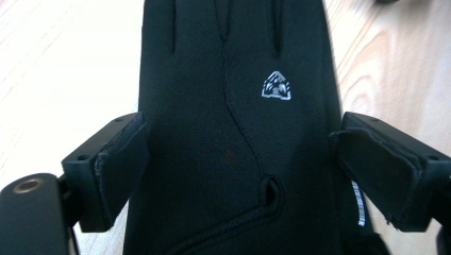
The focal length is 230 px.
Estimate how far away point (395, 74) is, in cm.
14.2
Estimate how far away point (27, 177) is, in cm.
6.6
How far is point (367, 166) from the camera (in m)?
0.083
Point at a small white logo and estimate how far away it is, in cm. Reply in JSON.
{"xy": [276, 86], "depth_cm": 11.5}
